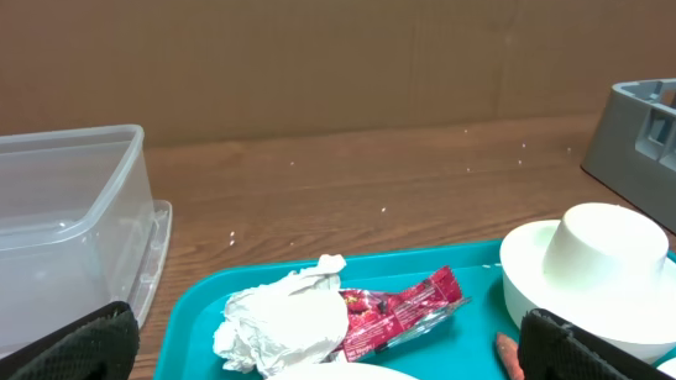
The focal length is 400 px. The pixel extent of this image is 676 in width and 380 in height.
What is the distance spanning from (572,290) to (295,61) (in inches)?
17.42

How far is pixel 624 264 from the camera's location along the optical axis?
24.1 cm

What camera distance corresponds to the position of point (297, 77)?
571 millimetres

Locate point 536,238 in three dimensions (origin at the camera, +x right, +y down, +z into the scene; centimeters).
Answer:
(15.1, 3.7, 30.7)

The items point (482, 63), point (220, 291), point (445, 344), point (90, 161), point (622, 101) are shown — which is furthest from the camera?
point (482, 63)

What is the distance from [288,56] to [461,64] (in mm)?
255

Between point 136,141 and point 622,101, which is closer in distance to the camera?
point 136,141

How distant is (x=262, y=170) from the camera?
52.1cm

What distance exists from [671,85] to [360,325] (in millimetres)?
469

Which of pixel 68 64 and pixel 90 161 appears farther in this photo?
pixel 68 64

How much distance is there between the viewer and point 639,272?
0.241 meters

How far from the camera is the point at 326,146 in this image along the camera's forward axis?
580mm

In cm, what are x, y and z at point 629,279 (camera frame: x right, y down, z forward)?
(17.4, 5.3, 24.2)

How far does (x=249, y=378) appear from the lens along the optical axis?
265mm

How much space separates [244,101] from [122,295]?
34.2 centimetres

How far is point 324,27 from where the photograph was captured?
0.542 m

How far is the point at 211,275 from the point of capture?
1.072ft

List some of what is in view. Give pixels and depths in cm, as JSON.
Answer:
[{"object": "crumpled napkin", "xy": [282, 322], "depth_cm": 25.5}, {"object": "red wrapper", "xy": [397, 315], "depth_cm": 28.2}]
